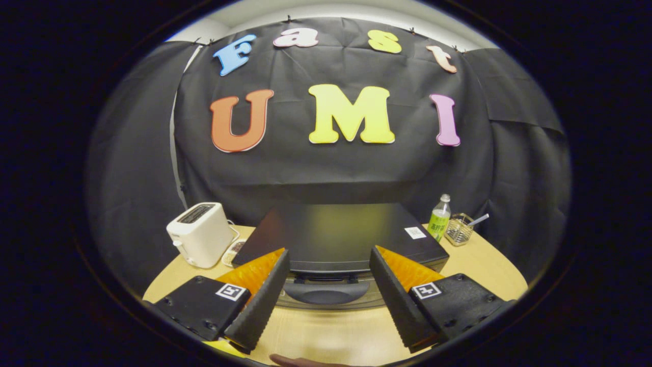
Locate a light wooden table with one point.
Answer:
[489, 265]

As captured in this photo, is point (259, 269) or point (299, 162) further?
point (299, 162)

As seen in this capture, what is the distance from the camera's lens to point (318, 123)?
1.862 ft

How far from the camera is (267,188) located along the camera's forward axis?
23.88 inches

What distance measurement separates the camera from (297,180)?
1.973ft

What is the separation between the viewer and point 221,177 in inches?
23.21

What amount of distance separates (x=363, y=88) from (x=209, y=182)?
2.616ft

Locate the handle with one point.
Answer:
(326, 291)

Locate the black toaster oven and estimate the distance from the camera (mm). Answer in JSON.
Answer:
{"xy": [339, 236], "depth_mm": 250}

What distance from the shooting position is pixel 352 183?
23.84 inches

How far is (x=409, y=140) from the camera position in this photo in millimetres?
576

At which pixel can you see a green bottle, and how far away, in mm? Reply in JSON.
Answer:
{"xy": [439, 219], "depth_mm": 380}

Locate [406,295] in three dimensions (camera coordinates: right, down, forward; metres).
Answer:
(0.041, 0.065, 0.065)

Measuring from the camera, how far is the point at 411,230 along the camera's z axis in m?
0.252

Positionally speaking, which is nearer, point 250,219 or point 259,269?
point 259,269

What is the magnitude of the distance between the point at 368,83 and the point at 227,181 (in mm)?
750

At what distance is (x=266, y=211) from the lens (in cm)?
63.0

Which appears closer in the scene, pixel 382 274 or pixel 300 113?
pixel 382 274

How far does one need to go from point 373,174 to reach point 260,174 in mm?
424

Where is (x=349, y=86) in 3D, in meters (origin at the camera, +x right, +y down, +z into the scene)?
(0.076, -0.484, 0.550)

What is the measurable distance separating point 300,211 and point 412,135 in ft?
1.783

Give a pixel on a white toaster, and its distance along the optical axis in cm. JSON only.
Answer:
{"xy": [199, 233], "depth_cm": 31.2}

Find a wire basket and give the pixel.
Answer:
[459, 229]
